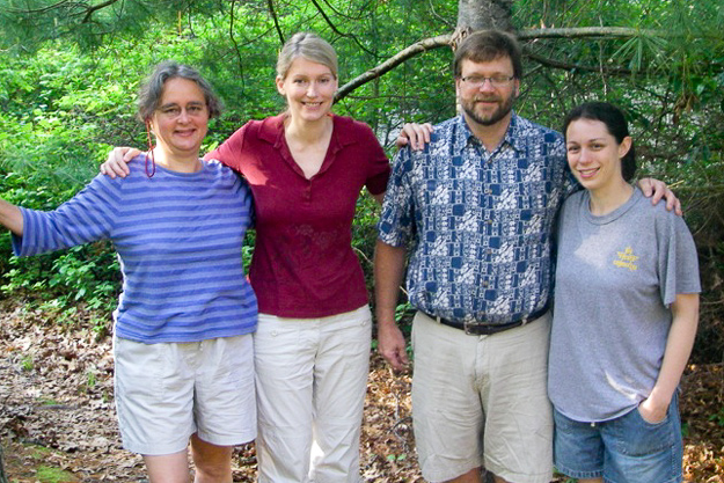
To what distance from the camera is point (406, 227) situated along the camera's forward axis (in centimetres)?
304

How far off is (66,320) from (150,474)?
5.45 metres

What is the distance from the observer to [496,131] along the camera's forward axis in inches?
112

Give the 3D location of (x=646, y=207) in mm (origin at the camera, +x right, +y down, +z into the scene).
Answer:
(970, -114, 2541)

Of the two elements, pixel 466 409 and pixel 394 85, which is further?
pixel 394 85

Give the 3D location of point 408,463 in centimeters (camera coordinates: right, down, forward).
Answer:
(29, 137, 461)

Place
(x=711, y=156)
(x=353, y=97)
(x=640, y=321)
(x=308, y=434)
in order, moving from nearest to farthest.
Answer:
(x=640, y=321) < (x=308, y=434) < (x=711, y=156) < (x=353, y=97)

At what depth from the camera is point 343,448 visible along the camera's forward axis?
3126 millimetres

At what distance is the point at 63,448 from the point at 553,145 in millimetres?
3648

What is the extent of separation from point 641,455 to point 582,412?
0.76 feet

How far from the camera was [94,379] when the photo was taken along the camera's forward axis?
20.7ft

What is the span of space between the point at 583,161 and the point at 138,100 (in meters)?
1.70

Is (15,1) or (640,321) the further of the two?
(15,1)

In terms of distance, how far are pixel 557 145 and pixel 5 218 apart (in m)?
2.01

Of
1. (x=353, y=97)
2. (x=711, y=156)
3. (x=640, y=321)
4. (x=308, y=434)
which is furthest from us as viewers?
(x=353, y=97)

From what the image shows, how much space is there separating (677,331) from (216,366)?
1.64 m

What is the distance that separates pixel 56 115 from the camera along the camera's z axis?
9103 millimetres

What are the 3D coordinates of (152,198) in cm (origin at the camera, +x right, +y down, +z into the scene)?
(-77, -16, 275)

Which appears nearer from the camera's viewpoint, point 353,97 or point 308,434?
point 308,434

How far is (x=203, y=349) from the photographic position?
2796 mm

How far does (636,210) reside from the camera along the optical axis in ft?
8.40

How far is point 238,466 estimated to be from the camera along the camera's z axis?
4.63 m

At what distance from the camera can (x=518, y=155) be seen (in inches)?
110
